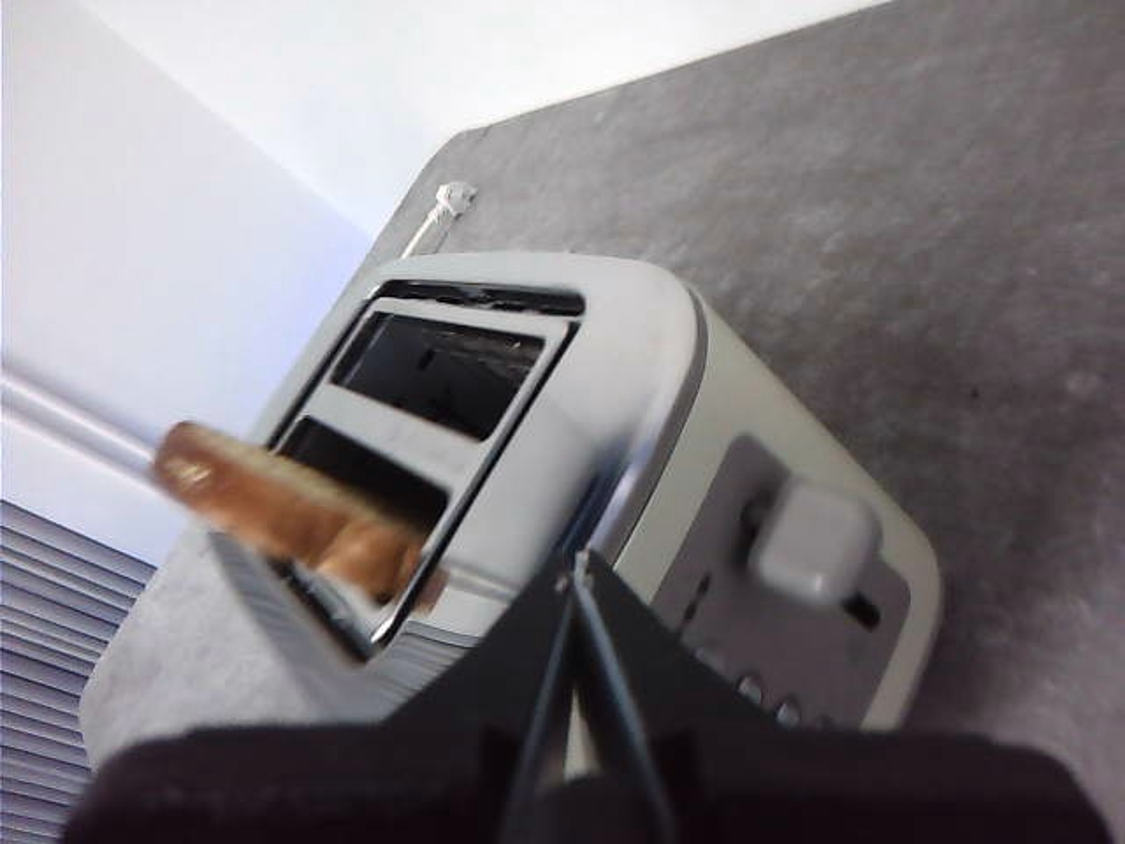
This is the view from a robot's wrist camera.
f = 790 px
<question>Which is at less depth: the bread or the grey lever knob? Reply in plain English.</question>
<answer>It's the grey lever knob.</answer>
<question>distance from the toaster located at 552,405 to the grey lever knob located at 818,537, in centimetres? Reply in plain English.</question>
<answer>Estimated: 7.6 cm.</answer>
<question>How wide must the gripper open to fit around the grey lever knob, in centimetres? Reply in plain English.</question>
<answer>About 2.7 cm, judging by the image.</answer>
